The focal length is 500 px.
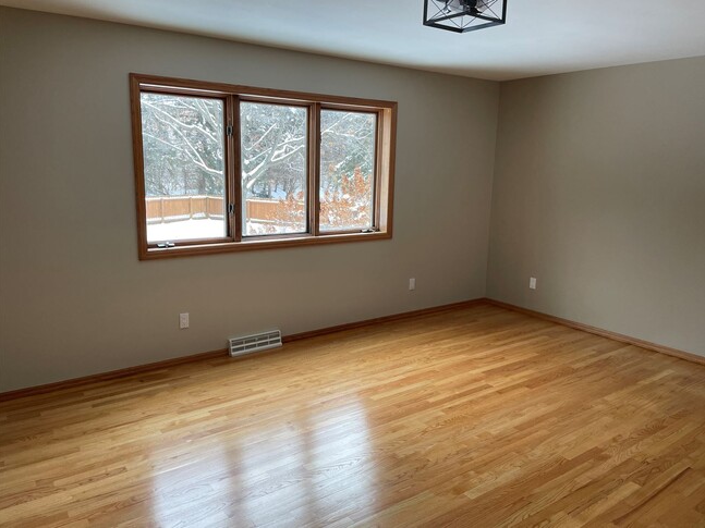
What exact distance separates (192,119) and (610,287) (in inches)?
152

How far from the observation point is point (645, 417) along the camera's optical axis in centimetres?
312

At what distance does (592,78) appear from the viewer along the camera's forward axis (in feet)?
14.8

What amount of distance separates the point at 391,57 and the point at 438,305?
256 cm

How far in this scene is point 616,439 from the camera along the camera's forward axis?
2.85 m

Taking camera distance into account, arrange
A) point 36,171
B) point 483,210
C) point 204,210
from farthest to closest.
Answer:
point 483,210
point 204,210
point 36,171

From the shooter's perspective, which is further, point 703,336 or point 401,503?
point 703,336

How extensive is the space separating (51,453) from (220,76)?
8.69 ft

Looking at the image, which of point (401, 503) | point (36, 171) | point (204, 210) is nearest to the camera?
point (401, 503)

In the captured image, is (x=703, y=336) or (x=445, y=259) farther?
(x=445, y=259)

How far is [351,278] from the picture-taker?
15.3 ft

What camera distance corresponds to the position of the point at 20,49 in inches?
117

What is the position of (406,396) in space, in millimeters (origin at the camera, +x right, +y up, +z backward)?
(361, -880, -3332)

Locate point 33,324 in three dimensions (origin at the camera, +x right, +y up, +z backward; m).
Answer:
(-2.04, -0.39, -3.21)

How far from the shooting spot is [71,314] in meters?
3.33

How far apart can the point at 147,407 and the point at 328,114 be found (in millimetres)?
2757

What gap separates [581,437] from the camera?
2863 mm

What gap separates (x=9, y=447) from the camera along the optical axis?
105 inches

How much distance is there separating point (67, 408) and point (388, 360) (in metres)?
2.21

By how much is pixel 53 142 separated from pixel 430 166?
3.26 metres

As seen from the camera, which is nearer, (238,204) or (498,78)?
(238,204)

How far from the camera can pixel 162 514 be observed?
2.16 meters

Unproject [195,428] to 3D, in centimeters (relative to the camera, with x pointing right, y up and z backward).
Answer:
(-90, -94, -288)
